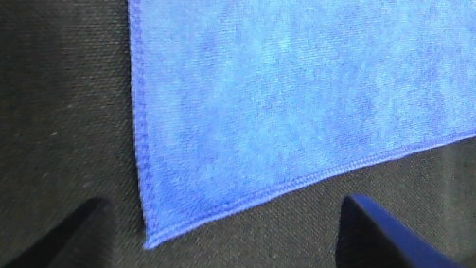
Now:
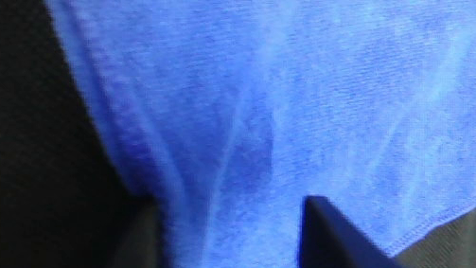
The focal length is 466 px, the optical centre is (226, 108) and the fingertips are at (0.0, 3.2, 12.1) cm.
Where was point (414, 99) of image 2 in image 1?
[379, 47]
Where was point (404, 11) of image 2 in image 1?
out of view
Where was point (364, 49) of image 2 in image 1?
[339, 9]
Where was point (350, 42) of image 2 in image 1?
[328, 4]
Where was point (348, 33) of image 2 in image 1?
out of view
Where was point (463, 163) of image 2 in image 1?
[429, 108]
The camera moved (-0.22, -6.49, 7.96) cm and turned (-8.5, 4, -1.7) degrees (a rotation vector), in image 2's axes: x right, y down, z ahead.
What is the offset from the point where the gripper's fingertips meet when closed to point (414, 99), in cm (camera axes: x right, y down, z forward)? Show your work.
Match in image 1: (379, 47)
Lens distortion: small
With the camera's turn undone = (379, 47) rotated by (8.5, -4, 1.7) degrees = (350, -19)
Disparity in y = -19 − 99 = -118 px
Pixels from centre = -19 − 108 = -127 px
Depth = (focal length × move down − pixels from centre × move ahead) ÷ disparity = (466 × (-6.49) − (-127) × 7.96) ÷ (-118) = (-3024.34 − (-1010.92)) ÷ (-118) = -2013.42 ÷ (-118) = 17.1 cm
Right of the camera = (x − centre x) × depth ÷ focal length = (414 − 226) × 17.1 ÷ 466 = 6.9 cm
Down from the camera = (y − centre y) × depth ÷ focal length = (99 − 108) × 17.1 ÷ 466 = -0.3 cm
From the fingertips = (right, down, depth) − fingertips = (6.9, -0.3, 17.1) − (0.0, 3.2, 12.1) = (6.9, -3.5, 5.0) cm
If I closed now, would that point be between the fingertips? no
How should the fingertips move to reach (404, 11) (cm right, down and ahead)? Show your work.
Match in image 1: out of view, so can't triangulate
Depth by eye ≈ 16.2 cm
Right of the camera = (x − centre x) × depth ÷ focal length = (404 − 226) × 16.2 ÷ 466 = 6.2 cm
Down from the camera = (y − centre y) × depth ÷ focal length = (11 − 108) × 16.2 ÷ 466 = -3.4 cm
From the fingertips = (right, down, depth) − fingertips = (6.2, -3.4, 16.2) − (0.0, 3.2, 12.1) = (6.2, -6.6, 4.1) cm
If I closed now, would that point be between the fingertips? no
